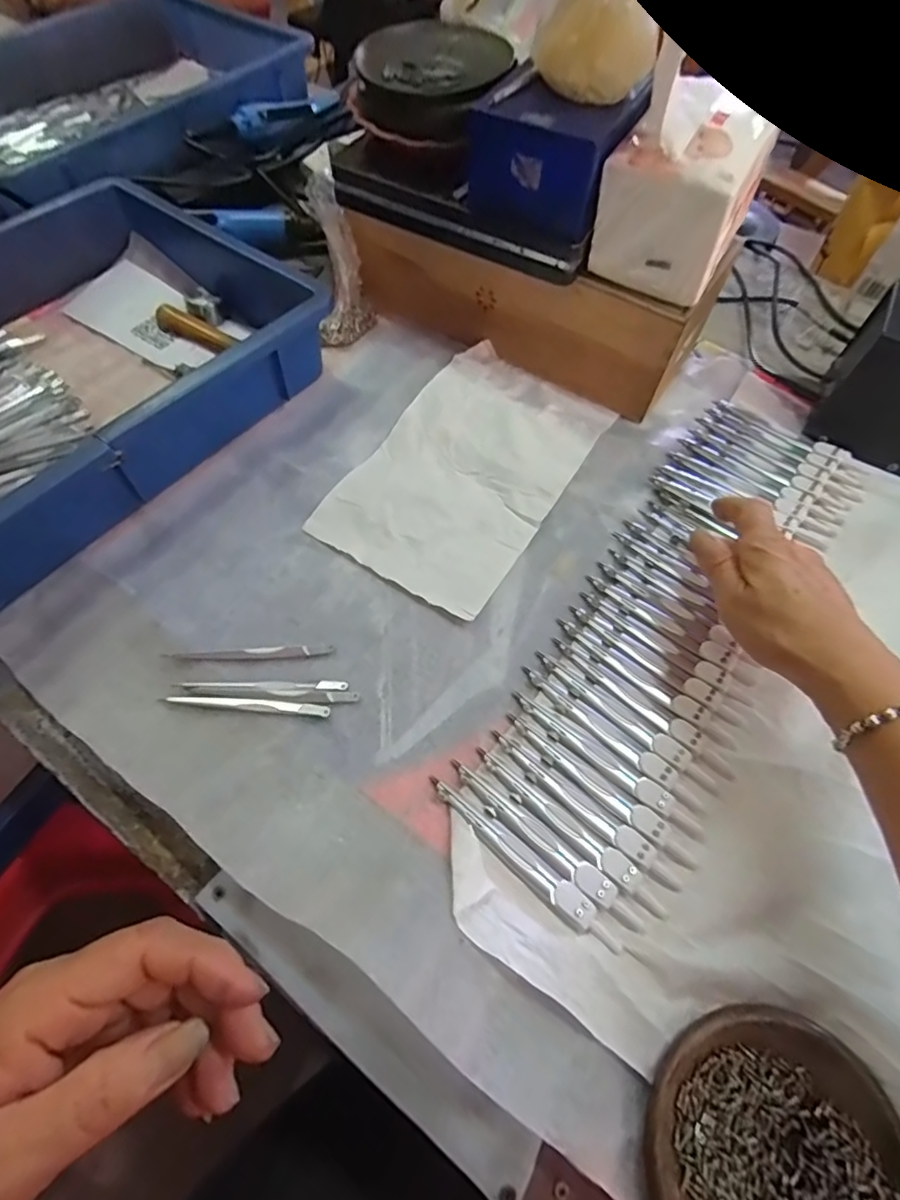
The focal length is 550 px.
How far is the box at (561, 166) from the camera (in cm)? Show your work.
Edge pixels: (473, 111), (646, 111)
Physical size ≈ 12.2 cm
Size in pixels = 646 - 473 = 173 px
Distance = focal length · physical size / size in pixels = 550 · 12.2 / 173 = 38.8 cm
